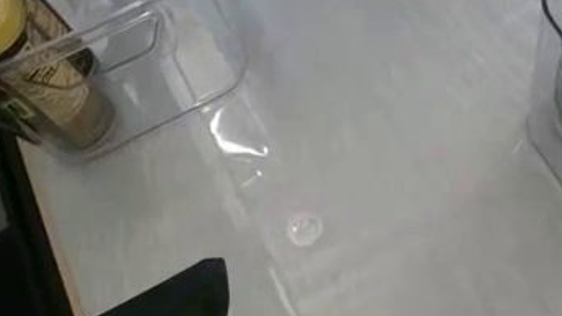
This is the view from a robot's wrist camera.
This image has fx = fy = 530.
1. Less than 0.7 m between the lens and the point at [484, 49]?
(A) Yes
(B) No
(A) Yes
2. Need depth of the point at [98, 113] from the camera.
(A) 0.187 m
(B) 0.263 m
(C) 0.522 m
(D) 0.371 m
(D) 0.371 m
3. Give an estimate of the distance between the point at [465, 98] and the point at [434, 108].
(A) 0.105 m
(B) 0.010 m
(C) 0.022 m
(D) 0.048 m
(C) 0.022 m
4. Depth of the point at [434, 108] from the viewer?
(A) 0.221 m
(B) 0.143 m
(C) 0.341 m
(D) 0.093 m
(C) 0.341 m
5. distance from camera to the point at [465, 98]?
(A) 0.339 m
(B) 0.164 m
(A) 0.339 m
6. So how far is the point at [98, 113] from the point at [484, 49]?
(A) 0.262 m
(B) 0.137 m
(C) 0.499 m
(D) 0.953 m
(A) 0.262 m
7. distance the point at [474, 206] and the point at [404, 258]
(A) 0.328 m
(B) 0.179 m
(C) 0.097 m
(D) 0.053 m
(D) 0.053 m
